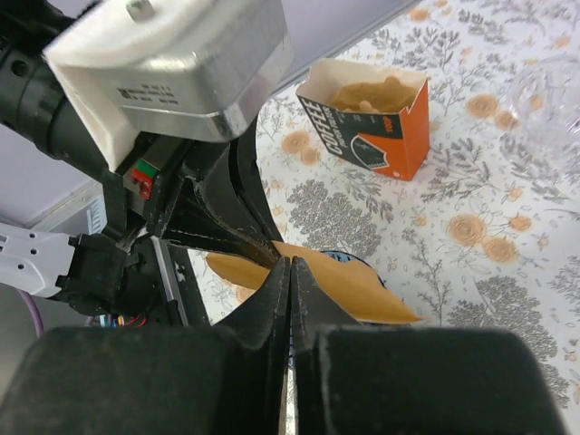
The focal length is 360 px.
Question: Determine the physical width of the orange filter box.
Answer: 5.9in

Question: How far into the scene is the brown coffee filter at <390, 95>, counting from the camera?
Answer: 15.7in

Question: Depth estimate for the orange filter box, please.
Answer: 16.0in

